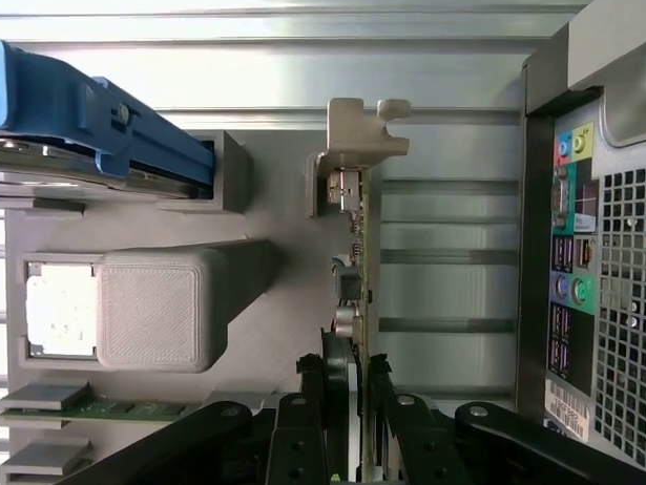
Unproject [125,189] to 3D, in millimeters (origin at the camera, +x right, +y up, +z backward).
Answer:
(-72, 19, -149)

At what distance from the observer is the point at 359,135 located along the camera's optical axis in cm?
13.3

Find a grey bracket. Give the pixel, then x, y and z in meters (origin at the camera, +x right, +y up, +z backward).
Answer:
(354, 145), at (0.010, 0.031, -0.133)

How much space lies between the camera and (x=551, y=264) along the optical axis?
0.708ft

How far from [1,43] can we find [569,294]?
227mm

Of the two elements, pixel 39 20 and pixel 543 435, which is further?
pixel 39 20

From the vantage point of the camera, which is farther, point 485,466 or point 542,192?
point 542,192

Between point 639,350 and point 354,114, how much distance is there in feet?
0.452

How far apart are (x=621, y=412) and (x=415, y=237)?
0.122 metres

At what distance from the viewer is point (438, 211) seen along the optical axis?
0.775 ft

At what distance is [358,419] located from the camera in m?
0.131

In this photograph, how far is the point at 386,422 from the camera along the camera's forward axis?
0.104 meters

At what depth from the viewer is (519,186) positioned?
0.221 m

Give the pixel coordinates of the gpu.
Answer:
(356, 260)

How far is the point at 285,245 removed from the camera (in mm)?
235

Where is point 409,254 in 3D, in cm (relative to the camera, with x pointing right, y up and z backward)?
(4.9, -0.7, -23.8)

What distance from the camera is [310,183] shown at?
19.5 cm

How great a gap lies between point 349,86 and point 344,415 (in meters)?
0.178

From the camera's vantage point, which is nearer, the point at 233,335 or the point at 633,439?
the point at 633,439
